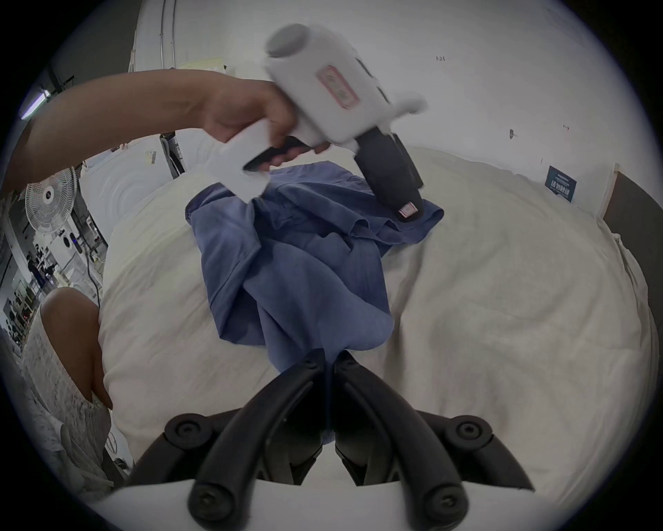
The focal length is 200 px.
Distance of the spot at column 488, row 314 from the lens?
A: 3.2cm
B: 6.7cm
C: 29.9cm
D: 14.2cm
D
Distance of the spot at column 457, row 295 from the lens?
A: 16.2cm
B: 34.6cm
A
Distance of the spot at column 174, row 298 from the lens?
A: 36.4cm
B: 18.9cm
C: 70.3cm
B
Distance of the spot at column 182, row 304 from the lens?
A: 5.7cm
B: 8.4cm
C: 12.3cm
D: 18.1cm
D
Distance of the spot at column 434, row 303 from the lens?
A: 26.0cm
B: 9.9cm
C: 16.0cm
C
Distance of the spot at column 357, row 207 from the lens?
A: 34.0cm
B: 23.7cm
B
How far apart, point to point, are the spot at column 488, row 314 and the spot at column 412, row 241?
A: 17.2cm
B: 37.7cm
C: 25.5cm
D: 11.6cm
D
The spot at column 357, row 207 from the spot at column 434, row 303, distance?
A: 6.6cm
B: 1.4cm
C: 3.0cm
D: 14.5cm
D
